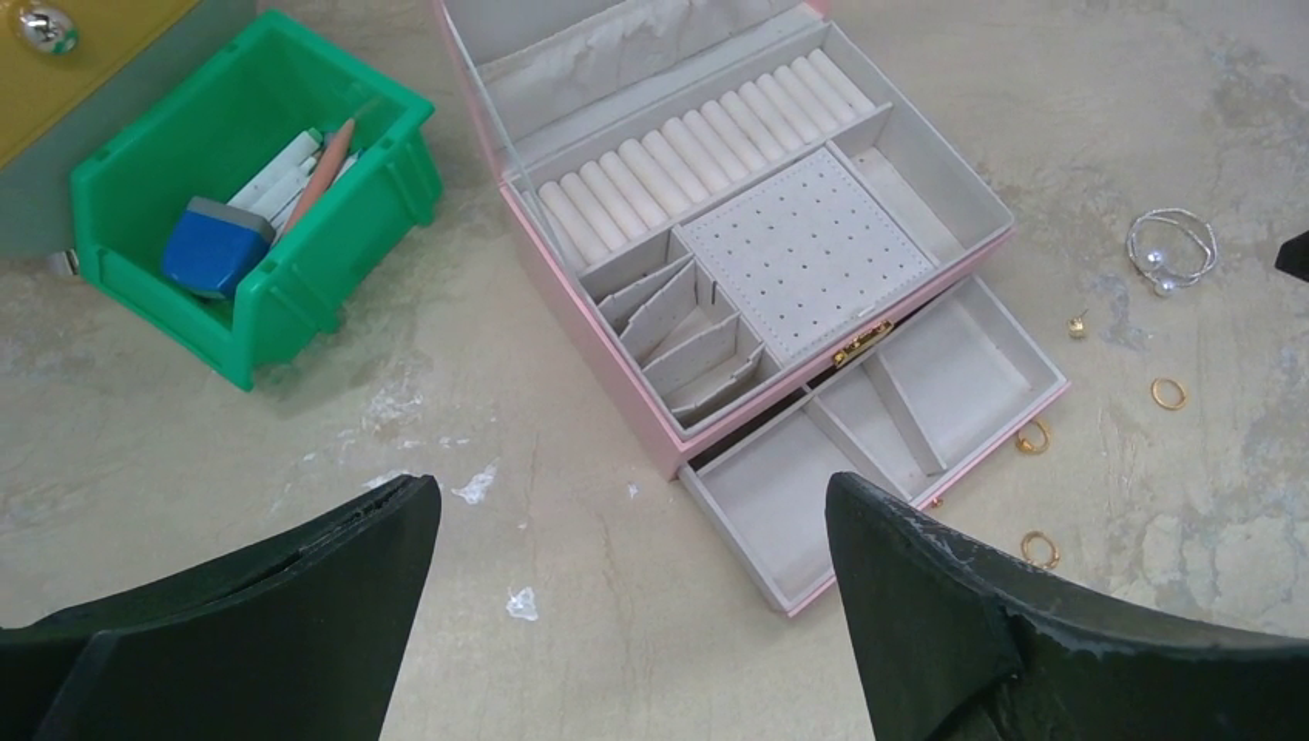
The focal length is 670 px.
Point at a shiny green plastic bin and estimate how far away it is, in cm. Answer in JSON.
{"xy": [280, 85], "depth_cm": 39.5}
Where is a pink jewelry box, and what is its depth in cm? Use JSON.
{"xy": [757, 215], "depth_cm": 35.9}
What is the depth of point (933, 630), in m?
0.092
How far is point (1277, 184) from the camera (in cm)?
48.8
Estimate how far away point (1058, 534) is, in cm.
38.8
